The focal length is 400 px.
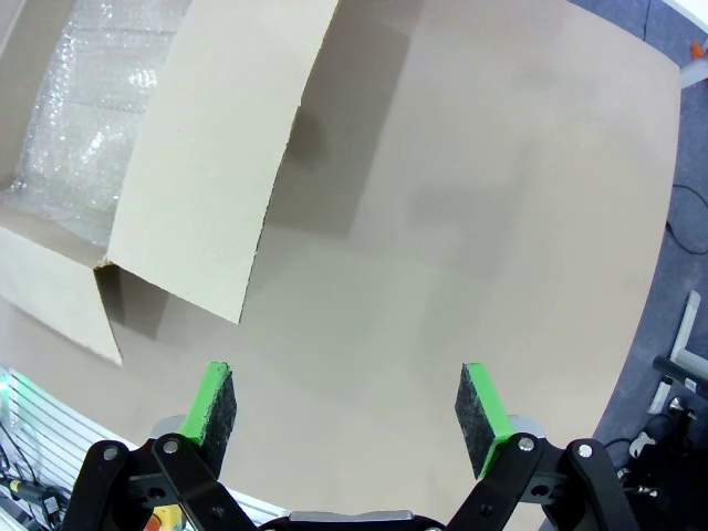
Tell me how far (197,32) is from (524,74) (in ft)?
0.92

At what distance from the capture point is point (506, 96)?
319mm

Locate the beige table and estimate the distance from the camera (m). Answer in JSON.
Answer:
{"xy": [476, 221], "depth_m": 0.333}

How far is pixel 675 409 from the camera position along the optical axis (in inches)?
44.61

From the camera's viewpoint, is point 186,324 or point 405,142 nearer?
point 405,142

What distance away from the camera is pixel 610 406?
3.872ft

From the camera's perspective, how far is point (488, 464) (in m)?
0.10

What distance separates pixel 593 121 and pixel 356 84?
0.741ft

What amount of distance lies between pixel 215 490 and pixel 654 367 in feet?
5.20

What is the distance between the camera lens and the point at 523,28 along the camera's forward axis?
0.31 meters

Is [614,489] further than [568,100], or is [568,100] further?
[568,100]

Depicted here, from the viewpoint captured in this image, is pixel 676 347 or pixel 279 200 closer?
pixel 279 200

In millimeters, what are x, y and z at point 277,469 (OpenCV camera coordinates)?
(-80, 201, 373)

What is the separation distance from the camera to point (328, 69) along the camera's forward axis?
0.33 metres

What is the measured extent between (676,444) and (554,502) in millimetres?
1652

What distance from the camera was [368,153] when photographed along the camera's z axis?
0.33 m

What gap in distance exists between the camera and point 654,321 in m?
1.14

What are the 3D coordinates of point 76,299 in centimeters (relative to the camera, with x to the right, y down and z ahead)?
(-22.3, 2.1, 26.8)
